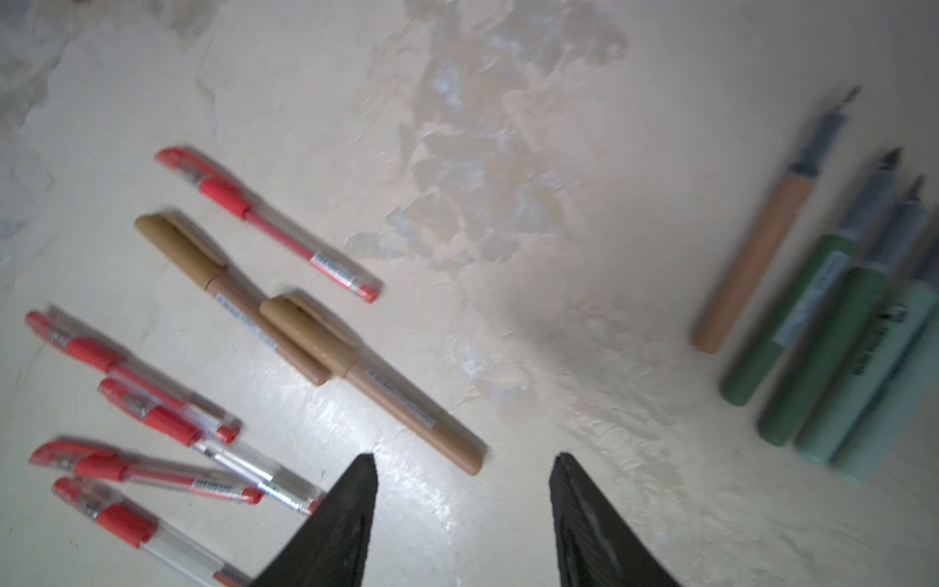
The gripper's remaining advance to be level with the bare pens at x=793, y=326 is 5.7 centimeters.
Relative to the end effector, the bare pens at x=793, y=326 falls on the right.
